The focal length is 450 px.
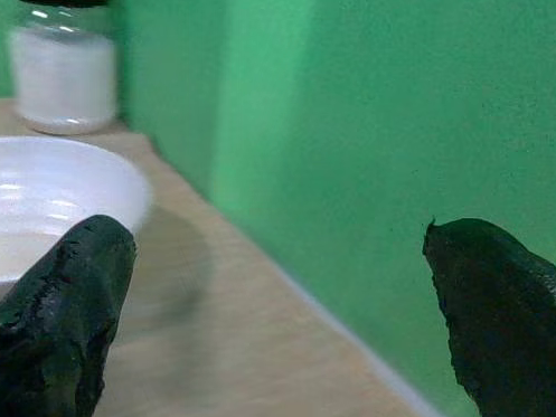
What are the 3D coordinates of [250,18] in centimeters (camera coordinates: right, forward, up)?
(-1.9, 30.0, 12.8)

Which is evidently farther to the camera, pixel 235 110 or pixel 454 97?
pixel 235 110

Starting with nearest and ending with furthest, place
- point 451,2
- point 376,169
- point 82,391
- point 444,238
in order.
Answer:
point 82,391 < point 444,238 < point 451,2 < point 376,169

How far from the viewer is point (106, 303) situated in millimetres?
81

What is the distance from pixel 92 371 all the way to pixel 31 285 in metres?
0.02

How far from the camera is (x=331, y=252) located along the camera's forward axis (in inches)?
10.96

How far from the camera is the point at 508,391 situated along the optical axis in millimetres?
76

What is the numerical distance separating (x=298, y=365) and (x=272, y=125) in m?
0.15

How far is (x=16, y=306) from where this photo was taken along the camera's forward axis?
0.204 feet

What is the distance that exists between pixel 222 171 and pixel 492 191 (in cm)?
21.6

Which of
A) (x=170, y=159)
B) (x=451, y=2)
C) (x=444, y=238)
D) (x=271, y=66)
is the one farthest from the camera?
(x=170, y=159)

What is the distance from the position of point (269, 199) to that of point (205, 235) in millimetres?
64

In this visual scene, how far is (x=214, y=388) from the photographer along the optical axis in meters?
0.23

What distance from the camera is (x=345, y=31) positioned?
0.24 metres

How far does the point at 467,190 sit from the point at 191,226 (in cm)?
21.5

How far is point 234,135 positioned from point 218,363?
0.551 ft

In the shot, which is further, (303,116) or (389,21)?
(303,116)

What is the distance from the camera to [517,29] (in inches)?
6.94

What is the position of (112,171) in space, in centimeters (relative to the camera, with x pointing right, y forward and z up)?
(-11.1, 29.4, 2.5)

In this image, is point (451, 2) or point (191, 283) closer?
point (451, 2)

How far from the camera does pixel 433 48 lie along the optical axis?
20.4 cm

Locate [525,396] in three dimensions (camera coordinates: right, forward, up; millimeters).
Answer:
(38, 72, -29)

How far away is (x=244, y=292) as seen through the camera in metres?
0.30
